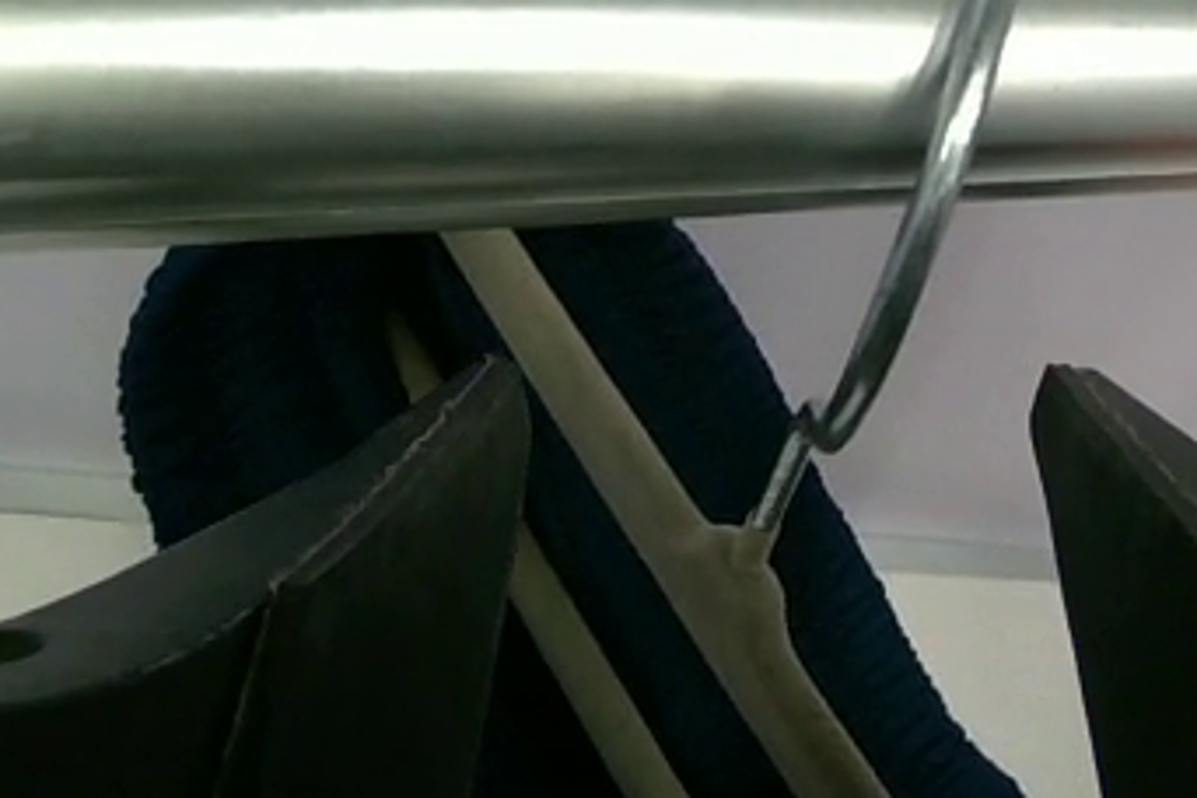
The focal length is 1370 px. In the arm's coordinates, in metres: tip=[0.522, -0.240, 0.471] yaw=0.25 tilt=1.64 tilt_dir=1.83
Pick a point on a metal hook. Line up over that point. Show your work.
Metal hook: at (978, 40)
Where the gripper would land: (684, 653)
Gap right in the image ~ -0.003 m
Gap up in the image ~ -0.017 m, ignoring height (the point only appears above the landing spot because of the viewpoint)
Image right, in the arm's axes = (cos(yaw), sin(yaw)) = (cos(0.25), sin(0.25)) = (0.969, 0.247)
Image up, in the arm's axes = (-sin(yaw), cos(yaw)) = (-0.247, 0.969)
Move = gap right * image right + gap up * image up = -0.003 * (0.969, 0.247) + (-0.017) * (-0.247, 0.969) = (0.001, -0.017) m
New position = tip + move = (0.522, -0.240) + (0.001, -0.017) = (0.523, -0.257) m
Distance to move = sqrt(0.001**2 + (-0.017)**2) = 0.017 m
Lined up to begin with (within 0.02 m)? 0.017 < 0.02, so yes
